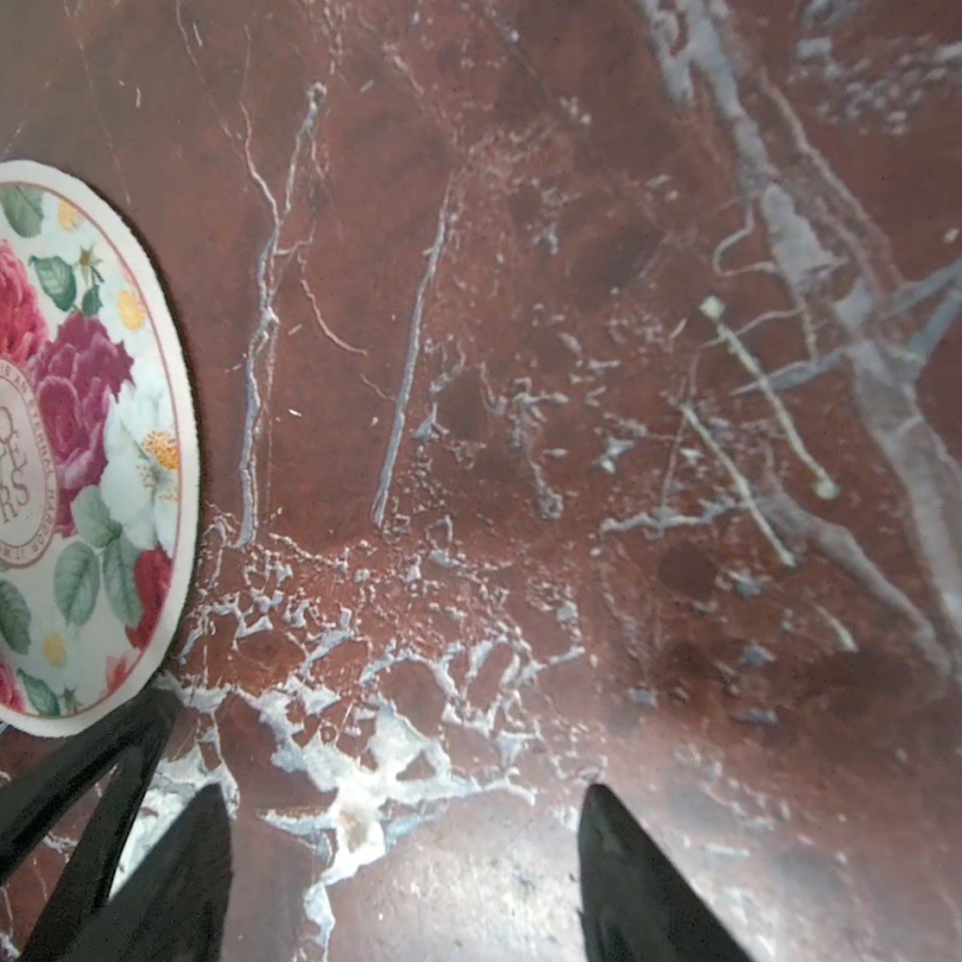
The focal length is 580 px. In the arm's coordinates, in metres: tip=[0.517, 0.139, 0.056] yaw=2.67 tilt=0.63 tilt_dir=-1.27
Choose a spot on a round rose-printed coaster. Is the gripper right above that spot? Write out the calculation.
Round rose-printed coaster: pixel (36, 406)
Going straight down, the gripper lands at: (478, 725)
Error right in the picture ≈ -0.151 m
Error up in the picture ≈ 0.070 m
Picture right, in the arm's axes = (cos(yaw), sin(yaw)) = (cos(2.67), sin(2.67)) = (-0.891, 0.454)
Picture up, in the arm's axes = (-sin(yaw), cos(yaw)) = (-0.454, -0.891)
Move = error right × picture right + error up × picture up = -0.151 × (-0.891, 0.454) + 0.070 × (-0.454, -0.891) = (0.103, -0.131) m
Goal = tip + move = (0.517, 0.139) + (0.103, -0.131) = (0.620, 0.008) m
Length of the move = √(0.103² + (-0.131)²) = 0.167 m
Lined up (within 0.02 m)? 0.167 ≥ 0.02, so no
